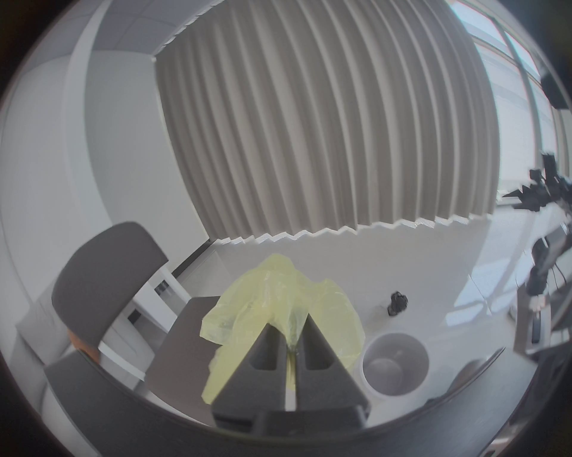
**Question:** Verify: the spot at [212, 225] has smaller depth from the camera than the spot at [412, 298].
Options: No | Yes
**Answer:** No

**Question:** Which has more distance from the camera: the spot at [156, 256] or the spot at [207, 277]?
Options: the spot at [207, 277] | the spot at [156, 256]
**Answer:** the spot at [207, 277]

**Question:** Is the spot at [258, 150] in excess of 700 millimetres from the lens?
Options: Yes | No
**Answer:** Yes

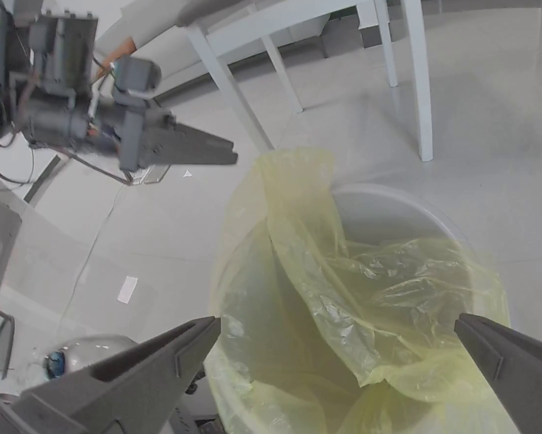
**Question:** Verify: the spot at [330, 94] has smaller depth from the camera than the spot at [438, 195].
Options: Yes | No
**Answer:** No

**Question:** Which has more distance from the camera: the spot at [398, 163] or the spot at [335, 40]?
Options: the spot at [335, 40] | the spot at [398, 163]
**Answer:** the spot at [335, 40]

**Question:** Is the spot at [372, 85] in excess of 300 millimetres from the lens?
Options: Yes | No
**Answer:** Yes

